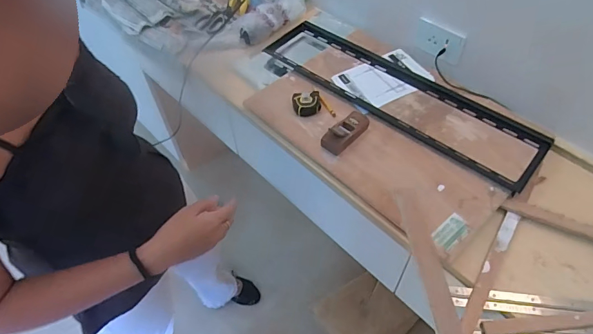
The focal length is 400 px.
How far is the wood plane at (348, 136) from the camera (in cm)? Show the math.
Opposite edges: (325, 149), (364, 114)
Physical size ≈ 10.7 cm
Apparent size = √((364 − 325)² + (149 − 114)²) = 52 px
Distance from the camera = focal length × physical size ÷ apparent size = 400 × 10.7 ÷ 52 = 82.3 cm
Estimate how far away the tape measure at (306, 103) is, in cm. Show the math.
Opposite edges: (291, 103), (321, 103)
Physical size ≈ 6.5 cm
Apparent size = 321 − 291 = 30 px
Distance from the camera = focal length × physical size ÷ apparent size = 400 × 6.5 ÷ 30 = 86.7 cm
